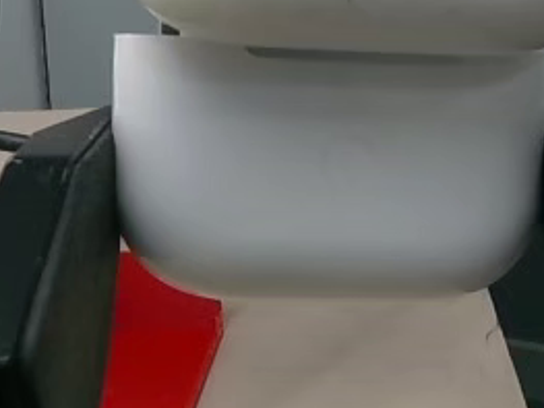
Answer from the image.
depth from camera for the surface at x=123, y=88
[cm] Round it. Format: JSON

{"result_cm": 9}

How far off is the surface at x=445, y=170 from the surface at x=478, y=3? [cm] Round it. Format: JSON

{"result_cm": 2}

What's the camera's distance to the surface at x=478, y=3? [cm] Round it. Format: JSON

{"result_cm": 8}

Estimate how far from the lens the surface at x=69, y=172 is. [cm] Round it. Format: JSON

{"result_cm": 8}

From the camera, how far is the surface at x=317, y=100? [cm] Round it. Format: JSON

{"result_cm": 9}

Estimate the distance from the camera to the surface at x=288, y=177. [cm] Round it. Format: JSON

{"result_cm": 9}

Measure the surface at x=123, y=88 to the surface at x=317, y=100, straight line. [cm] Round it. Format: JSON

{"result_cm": 2}

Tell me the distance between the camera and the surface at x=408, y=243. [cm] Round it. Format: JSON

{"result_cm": 9}

